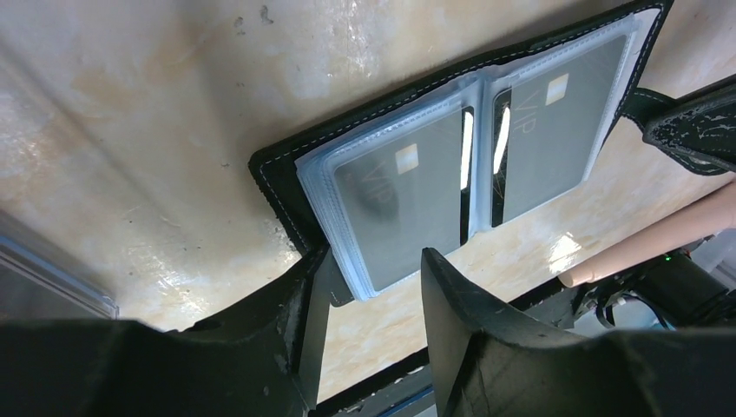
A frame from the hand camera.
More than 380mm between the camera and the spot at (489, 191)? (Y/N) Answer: N
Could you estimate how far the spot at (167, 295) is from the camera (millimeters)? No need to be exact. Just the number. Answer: 139
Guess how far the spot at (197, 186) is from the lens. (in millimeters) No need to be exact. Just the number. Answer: 115
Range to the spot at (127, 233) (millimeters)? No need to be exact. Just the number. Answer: 115
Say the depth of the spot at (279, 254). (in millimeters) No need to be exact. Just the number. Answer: 151
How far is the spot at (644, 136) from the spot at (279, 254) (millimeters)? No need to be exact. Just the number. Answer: 176
